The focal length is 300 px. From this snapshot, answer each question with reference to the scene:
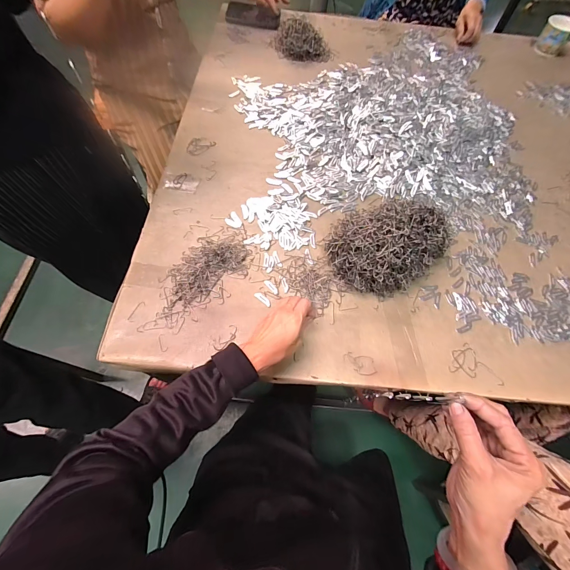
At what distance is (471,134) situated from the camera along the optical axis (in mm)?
713

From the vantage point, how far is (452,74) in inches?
35.21

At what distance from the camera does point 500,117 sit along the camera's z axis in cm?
79.4

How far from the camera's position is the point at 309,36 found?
870 mm

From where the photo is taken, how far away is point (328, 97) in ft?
2.480

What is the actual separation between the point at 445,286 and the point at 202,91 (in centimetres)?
79.2

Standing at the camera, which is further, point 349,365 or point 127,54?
point 127,54

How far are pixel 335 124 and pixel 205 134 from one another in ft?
1.060

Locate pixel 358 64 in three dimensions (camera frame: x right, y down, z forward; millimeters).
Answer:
(222, -667, 894)

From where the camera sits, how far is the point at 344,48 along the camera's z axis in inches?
36.93

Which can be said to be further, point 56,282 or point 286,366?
point 56,282

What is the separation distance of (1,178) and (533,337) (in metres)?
0.995

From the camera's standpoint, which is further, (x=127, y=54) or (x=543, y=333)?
(x=127, y=54)

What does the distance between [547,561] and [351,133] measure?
92.6 centimetres

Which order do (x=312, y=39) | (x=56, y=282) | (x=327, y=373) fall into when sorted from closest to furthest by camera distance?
(x=327, y=373), (x=312, y=39), (x=56, y=282)

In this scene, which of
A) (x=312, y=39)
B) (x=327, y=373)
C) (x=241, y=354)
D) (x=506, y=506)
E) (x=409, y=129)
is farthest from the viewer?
(x=312, y=39)

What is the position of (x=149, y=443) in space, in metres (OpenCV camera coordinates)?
(-0.147, 0.172, 0.322)

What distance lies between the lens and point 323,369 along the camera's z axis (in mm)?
498

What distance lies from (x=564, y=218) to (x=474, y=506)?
0.710 metres

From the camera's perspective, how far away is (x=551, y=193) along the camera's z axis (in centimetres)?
70.3

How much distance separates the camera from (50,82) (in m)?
0.517

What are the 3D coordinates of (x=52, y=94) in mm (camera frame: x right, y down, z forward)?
(-411, -338, 523)

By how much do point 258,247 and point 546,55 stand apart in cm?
115.5
